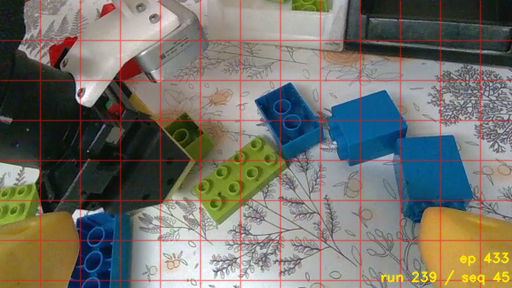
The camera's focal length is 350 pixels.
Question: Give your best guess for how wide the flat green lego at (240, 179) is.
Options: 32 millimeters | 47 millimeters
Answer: 32 millimeters

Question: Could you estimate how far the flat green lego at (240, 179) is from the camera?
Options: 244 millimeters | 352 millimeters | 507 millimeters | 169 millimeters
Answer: 244 millimeters

